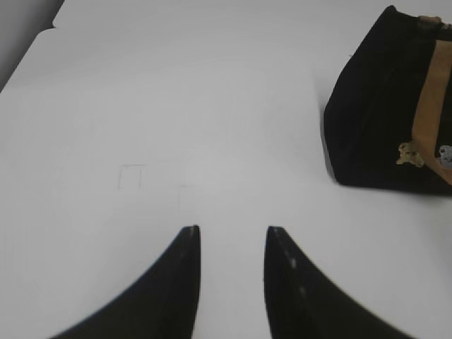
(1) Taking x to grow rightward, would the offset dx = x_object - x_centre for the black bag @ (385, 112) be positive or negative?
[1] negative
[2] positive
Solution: [2]
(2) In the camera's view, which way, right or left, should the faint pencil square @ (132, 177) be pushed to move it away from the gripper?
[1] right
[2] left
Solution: [2]
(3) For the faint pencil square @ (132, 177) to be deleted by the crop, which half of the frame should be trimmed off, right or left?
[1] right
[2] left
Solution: [2]
